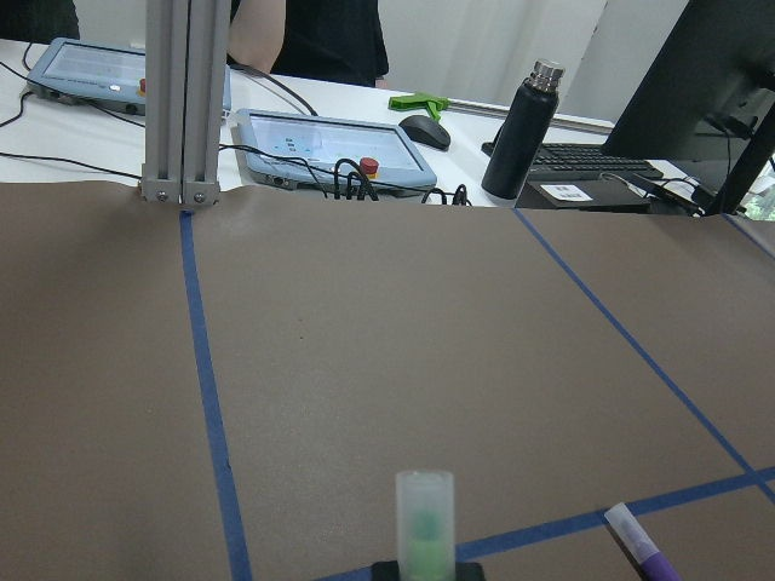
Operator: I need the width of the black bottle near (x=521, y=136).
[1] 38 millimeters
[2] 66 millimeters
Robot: 2
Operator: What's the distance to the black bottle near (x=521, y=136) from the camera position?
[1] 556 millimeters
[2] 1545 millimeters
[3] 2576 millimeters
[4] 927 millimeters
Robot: 4
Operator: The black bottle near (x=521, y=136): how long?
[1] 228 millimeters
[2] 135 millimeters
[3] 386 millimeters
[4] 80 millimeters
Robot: 1
